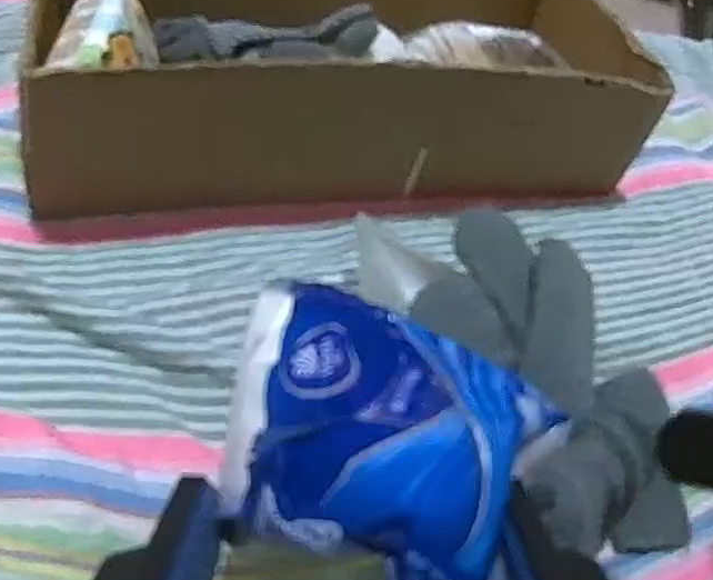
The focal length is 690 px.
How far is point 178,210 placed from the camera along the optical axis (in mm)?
241

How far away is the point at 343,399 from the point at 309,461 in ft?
0.04

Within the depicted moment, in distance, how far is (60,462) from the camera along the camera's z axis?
162 millimetres

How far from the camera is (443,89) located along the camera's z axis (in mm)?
225

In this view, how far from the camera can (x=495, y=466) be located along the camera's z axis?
0.11m

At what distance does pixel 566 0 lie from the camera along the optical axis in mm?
320

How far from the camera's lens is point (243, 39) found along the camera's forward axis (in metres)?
0.26

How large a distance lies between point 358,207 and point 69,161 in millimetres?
110

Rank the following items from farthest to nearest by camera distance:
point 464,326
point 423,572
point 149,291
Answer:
1. point 149,291
2. point 464,326
3. point 423,572

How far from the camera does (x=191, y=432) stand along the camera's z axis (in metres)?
0.19

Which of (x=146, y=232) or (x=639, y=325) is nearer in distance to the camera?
(x=146, y=232)

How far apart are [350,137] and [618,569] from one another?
17.2 cm

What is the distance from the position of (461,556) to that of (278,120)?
0.518 ft

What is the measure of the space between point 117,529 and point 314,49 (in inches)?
7.13

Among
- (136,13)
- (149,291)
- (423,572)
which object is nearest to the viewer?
(423,572)

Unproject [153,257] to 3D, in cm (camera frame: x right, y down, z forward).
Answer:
(-6.9, -1.2, 22.4)

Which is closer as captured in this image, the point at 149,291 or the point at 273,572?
the point at 273,572

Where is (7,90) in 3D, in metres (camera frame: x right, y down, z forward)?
(-0.153, -0.090, 0.264)

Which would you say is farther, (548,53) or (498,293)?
(548,53)

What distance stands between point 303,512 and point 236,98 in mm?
139

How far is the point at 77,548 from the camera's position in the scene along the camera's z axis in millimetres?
148

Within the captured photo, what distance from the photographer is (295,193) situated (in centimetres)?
25.1

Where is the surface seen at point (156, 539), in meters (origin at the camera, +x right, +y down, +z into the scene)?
(-0.030, 0.037, 0.093)
